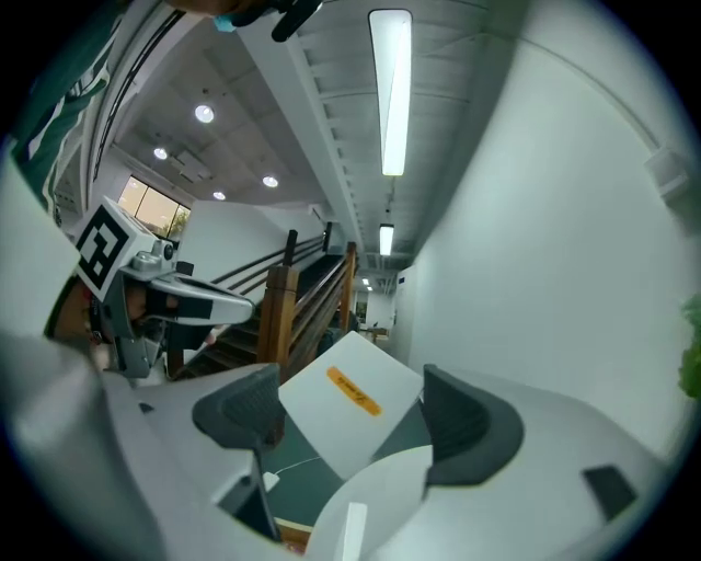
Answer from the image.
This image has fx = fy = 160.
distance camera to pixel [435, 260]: 1.86 m
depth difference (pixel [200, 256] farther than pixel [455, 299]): 0.33 m
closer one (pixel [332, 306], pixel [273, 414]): pixel [273, 414]
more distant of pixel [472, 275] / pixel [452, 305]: pixel [452, 305]
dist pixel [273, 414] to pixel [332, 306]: 2.50 m
